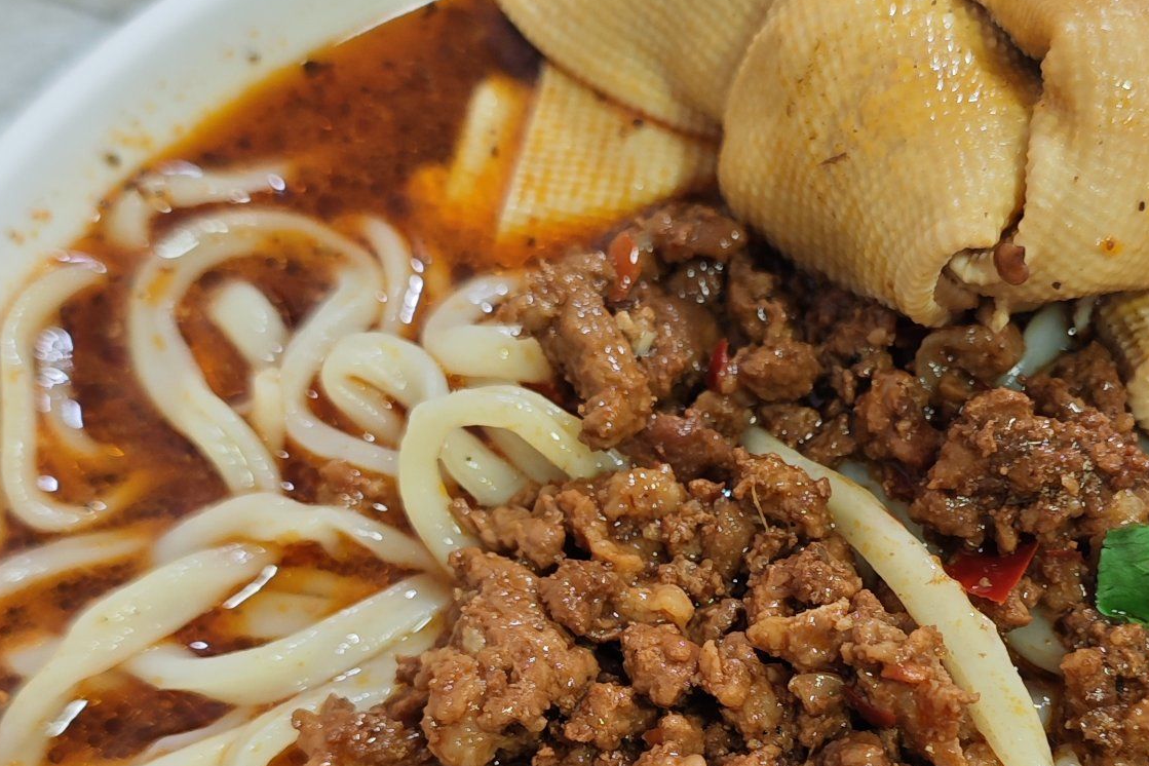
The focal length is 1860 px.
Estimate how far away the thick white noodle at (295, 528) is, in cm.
20.5
